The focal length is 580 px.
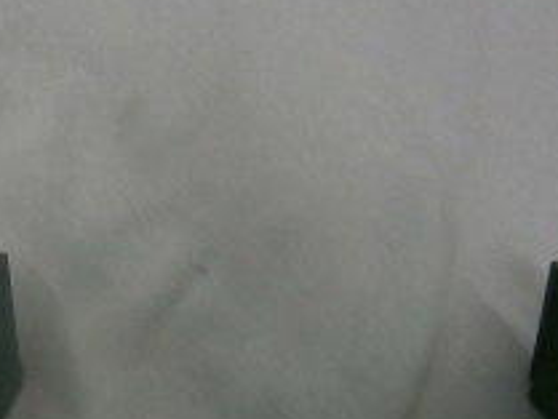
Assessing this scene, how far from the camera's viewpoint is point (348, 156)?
0.133m

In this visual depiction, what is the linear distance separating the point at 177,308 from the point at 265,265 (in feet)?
0.068

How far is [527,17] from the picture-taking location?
14.9 cm

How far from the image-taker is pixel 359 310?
0.403 feet

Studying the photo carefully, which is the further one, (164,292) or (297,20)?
(297,20)

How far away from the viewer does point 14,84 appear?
12.9cm

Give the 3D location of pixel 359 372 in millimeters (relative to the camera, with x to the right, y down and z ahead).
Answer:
(16, 33, 119)

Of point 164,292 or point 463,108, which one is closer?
point 164,292

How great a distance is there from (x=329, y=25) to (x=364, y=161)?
0.036m

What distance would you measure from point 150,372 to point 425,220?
0.221 ft

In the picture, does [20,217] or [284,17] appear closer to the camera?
[20,217]

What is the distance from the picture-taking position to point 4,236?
0.119 metres

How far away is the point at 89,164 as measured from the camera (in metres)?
0.126

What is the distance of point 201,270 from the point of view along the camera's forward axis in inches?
4.79

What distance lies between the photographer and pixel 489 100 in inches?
5.63

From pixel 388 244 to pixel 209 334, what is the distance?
4.3cm

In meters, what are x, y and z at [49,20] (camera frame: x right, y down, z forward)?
(-0.055, -0.045, 0.136)

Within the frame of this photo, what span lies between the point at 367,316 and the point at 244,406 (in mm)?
32

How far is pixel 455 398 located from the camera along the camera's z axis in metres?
0.119

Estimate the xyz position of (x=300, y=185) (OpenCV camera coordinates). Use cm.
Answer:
(0.4, -0.5, 12.9)

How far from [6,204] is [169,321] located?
0.043 metres
